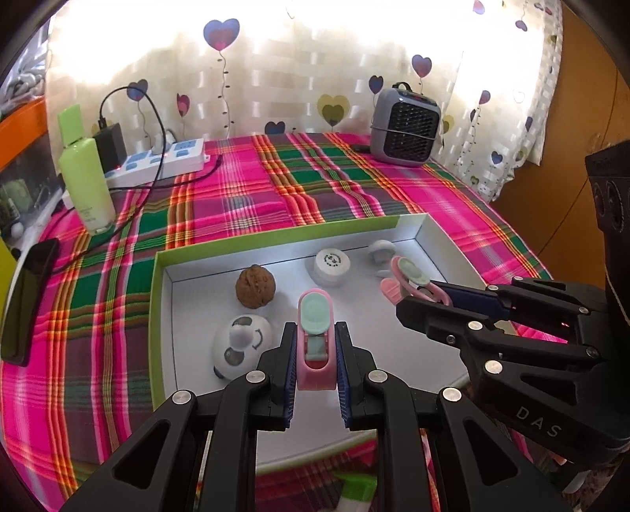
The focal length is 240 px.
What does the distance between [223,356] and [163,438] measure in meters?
0.08

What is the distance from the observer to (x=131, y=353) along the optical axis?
0.13 m

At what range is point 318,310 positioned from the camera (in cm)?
11.5

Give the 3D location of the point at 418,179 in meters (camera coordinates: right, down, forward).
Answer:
(0.168, -0.143, 0.351)

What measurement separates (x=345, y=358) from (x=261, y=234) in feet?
0.37

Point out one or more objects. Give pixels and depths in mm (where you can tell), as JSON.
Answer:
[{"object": "walnut", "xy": [255, 284], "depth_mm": 156}, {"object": "phone", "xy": [28, 299]}, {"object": "green bottle", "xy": [87, 181]}, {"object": "white cap", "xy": [332, 265], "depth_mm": 178}, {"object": "power strip", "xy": [154, 160], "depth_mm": 260}, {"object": "grey knob", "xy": [381, 252], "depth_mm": 195}]

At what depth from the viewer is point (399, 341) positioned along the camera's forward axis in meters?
0.16

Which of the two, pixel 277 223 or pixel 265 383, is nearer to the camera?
pixel 265 383

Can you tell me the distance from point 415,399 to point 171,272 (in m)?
0.18

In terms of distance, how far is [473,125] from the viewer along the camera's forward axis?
0.60m

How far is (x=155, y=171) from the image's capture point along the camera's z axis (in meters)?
0.26

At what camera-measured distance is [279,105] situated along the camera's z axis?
0.39 meters

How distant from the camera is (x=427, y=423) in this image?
6.2 centimetres

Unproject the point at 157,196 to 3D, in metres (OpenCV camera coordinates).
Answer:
(-0.194, -0.088, 0.245)

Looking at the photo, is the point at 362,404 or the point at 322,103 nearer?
the point at 362,404

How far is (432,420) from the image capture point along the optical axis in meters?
0.06

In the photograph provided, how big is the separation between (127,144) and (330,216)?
0.43 meters

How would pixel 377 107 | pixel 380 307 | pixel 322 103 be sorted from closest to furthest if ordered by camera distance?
pixel 380 307
pixel 377 107
pixel 322 103
